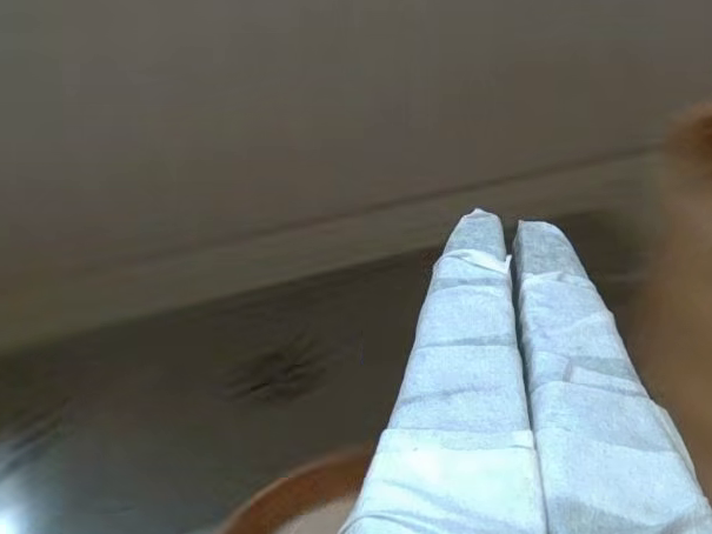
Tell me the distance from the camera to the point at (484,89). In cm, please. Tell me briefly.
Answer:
The depth is 94.2 cm.
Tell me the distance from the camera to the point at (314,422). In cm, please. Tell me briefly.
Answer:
The depth is 72.9 cm.
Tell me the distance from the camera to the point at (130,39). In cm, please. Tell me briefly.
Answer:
The depth is 80.1 cm.
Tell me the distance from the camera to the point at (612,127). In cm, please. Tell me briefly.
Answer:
The depth is 102.7 cm.
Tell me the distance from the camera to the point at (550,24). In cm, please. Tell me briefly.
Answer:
The depth is 91.5 cm.
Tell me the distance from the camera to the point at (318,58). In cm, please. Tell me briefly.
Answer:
The depth is 86.5 cm.
